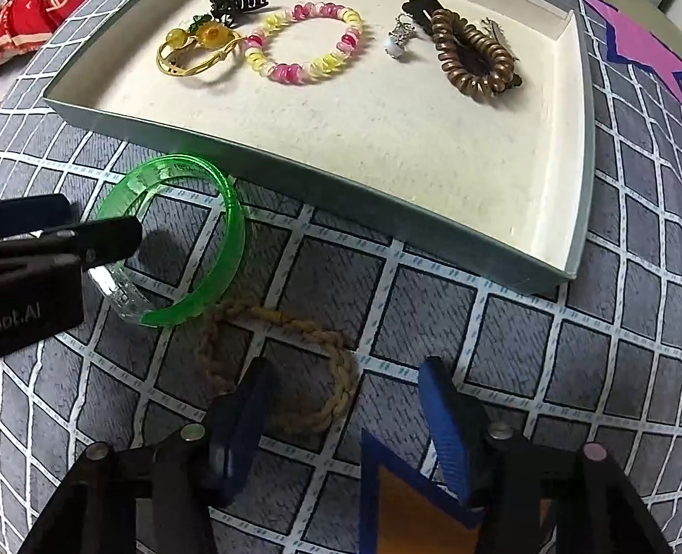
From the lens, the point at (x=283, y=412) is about 4.8 inches away.
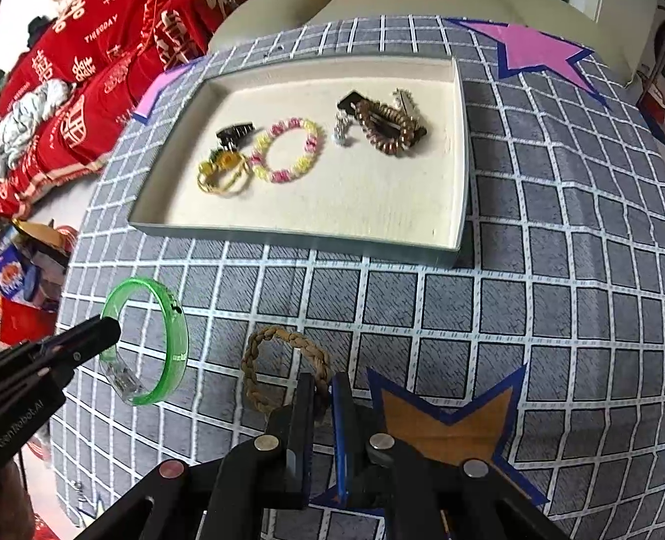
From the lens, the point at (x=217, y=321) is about 9.0 inches away.
